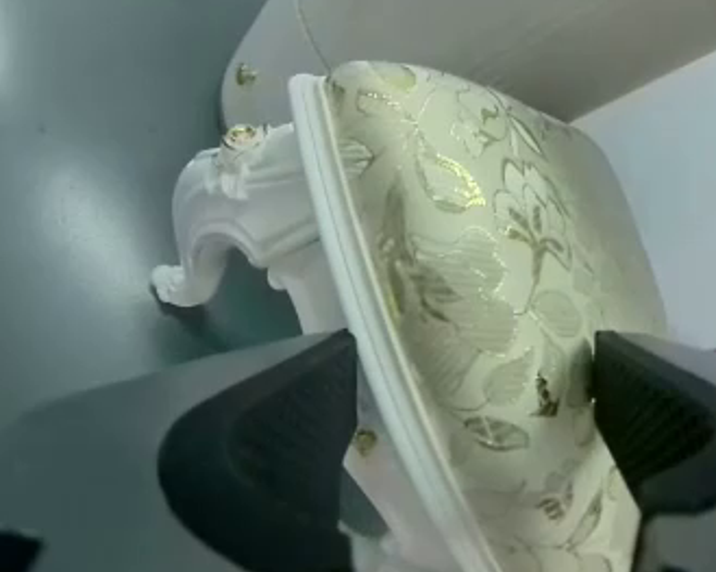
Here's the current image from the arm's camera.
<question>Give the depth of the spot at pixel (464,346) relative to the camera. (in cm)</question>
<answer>Around 7.7 cm.</answer>
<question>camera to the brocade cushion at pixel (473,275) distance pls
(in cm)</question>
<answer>Around 7.5 cm.</answer>
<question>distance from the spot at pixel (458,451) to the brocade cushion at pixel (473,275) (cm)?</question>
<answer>Around 4.5 cm.</answer>
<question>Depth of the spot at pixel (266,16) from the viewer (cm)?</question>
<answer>Around 28.9 cm.</answer>
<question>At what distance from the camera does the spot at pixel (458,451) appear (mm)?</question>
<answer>Around 81 mm.</answer>
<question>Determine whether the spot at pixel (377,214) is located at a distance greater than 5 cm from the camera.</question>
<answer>Yes.</answer>
